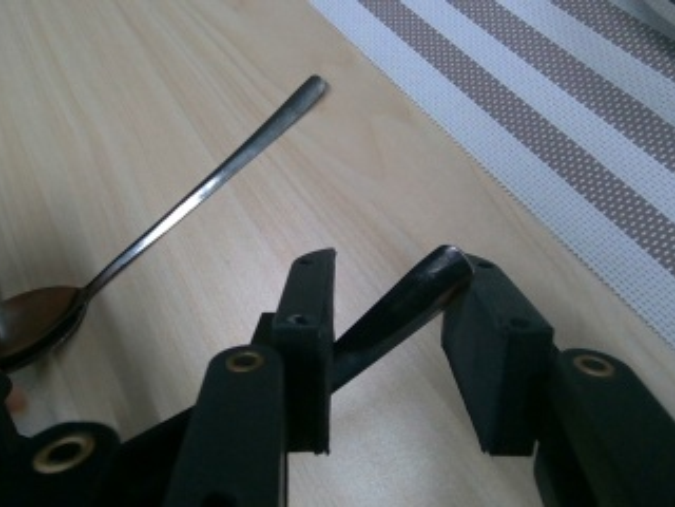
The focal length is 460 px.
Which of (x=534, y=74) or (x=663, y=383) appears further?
(x=534, y=74)

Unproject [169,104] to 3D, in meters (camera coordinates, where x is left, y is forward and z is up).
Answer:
(0.078, 0.215, 0.070)

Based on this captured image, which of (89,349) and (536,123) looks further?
(89,349)

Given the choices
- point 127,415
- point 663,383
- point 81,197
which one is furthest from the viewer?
point 81,197

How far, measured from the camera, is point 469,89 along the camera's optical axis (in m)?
0.165

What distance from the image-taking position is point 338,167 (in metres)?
0.174

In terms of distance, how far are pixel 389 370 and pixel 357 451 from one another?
0.086 ft

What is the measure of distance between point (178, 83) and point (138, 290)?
100mm

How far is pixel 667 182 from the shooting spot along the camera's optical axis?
13.4cm

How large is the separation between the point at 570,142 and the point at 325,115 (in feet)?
0.296

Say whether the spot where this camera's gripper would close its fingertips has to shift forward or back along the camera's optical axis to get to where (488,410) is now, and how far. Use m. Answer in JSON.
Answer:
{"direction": "back", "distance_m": 0.034}

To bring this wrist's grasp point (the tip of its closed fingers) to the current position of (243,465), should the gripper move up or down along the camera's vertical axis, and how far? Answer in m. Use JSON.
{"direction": "down", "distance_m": 0.017}

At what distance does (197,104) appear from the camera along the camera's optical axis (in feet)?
0.686

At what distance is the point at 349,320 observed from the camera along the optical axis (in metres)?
0.155

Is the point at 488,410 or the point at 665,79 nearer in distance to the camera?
the point at 488,410

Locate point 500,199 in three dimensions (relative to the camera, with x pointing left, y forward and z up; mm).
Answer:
(-54, 150, 18)

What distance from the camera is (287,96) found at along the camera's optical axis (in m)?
0.193

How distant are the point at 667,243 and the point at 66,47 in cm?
29.9

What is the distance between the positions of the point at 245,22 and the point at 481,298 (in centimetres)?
19.0

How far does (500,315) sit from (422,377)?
0.072 metres

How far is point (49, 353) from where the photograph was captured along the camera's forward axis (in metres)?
0.196

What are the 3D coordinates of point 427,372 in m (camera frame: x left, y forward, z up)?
(-0.028, 0.142, -0.037)

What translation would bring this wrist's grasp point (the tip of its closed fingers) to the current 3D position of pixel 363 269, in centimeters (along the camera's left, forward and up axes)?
(0.2, 4.7, 0.1)

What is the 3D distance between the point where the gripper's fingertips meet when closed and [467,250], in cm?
4.9

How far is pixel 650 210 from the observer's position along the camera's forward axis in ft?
0.437

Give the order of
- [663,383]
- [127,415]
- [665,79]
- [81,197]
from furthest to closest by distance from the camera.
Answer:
[81,197] > [127,415] > [665,79] > [663,383]

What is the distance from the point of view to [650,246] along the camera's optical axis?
13.0cm
